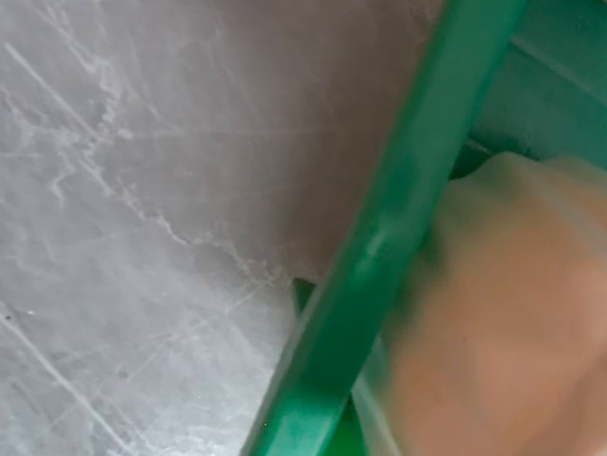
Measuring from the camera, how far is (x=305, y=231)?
167mm

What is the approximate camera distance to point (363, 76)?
0.521 feet

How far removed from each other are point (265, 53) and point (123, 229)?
2.02 inches

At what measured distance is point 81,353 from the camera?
6.74 inches

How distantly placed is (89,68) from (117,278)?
0.045 meters

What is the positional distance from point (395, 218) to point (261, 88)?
0.221 feet

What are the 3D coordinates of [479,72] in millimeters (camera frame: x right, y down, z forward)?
(29, -24, 99)

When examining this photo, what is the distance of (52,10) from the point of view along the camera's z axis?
6.08 inches

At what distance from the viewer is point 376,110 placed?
161 mm

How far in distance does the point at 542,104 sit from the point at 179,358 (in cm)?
11.4

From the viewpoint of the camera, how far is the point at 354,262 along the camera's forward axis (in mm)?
105

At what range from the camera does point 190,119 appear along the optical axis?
16.0cm

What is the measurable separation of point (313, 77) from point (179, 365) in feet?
0.252

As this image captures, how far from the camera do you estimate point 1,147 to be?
160mm

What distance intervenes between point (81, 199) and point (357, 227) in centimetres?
8.1

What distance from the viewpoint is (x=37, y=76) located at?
157 millimetres

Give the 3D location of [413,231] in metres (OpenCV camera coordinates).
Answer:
(0.019, 0.000, 0.104)

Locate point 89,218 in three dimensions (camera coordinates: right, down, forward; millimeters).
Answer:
(-45, -1, 164)
